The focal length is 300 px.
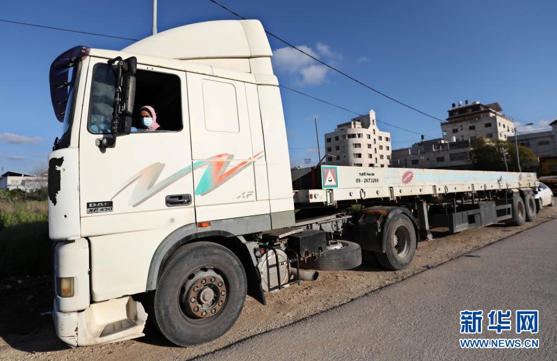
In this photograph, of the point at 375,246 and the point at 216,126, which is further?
the point at 375,246

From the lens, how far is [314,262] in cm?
473

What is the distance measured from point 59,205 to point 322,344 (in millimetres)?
2871

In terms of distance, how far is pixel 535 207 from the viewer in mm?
12906

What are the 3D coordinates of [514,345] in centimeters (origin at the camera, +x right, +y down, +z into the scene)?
(238, 166, 307)

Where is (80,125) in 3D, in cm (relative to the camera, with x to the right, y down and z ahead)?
(-184, -51, 283)

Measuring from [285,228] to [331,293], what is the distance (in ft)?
4.84

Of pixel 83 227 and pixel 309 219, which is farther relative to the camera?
pixel 309 219

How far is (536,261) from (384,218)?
323cm

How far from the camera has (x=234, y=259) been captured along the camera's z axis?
3539 millimetres

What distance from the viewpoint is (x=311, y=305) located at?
14.2 ft

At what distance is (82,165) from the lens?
277 centimetres

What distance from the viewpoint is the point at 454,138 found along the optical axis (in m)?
74.1

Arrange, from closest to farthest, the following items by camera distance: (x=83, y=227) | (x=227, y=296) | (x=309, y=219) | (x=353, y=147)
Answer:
(x=83, y=227) < (x=227, y=296) < (x=309, y=219) < (x=353, y=147)

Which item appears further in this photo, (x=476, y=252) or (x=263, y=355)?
(x=476, y=252)

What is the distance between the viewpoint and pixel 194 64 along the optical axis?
11.7 ft

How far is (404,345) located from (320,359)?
893 millimetres

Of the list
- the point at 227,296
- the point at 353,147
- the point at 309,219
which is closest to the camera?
the point at 227,296

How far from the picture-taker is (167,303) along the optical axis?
3.07m

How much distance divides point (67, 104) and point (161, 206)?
1397 mm

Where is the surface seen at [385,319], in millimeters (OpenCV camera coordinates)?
(1296, 1690, 3699)

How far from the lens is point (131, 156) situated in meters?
3.01

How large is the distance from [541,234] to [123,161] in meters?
11.0
